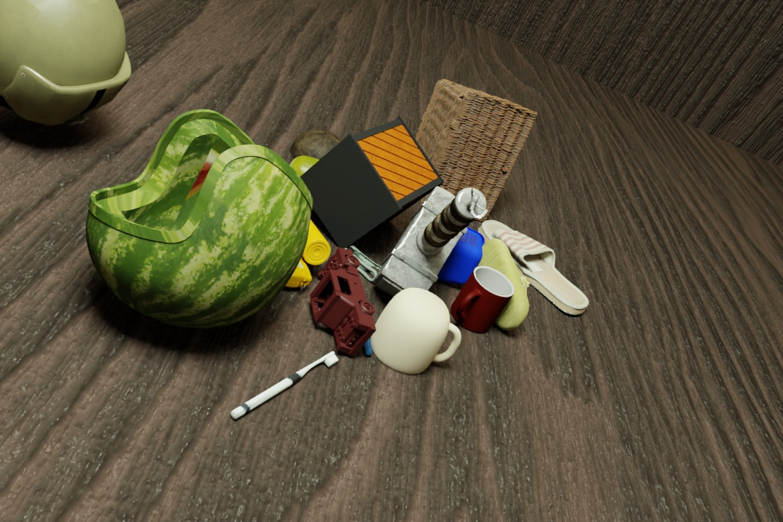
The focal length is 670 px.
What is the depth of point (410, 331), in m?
0.897
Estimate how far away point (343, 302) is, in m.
0.923
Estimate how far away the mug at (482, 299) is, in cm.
107.2
